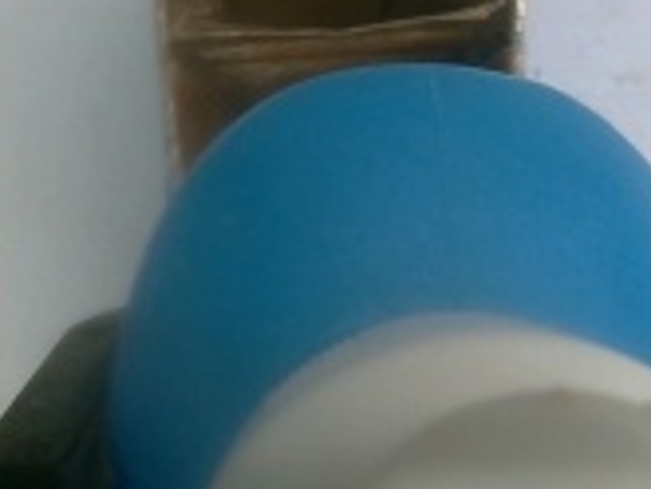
Query: Depth-wise, which is further back, the spot at column 218, row 53 or the spot at column 167, row 447?
Result: The spot at column 218, row 53.
Query: depth of the spot at column 65, row 29
(Unit: mm)
Result: 428 mm.
Query: What's the distance from my viewpoint to the spot at column 41, row 218 in mm?
Result: 429 mm.
Query: Find the distance between the spot at column 25, row 451 and the camera. (Unit: mm)
Result: 74 mm.
Query: Which is closer to where the photo was taken from, the spot at column 286, row 1 or the spot at column 69, row 372?
Result: The spot at column 69, row 372.
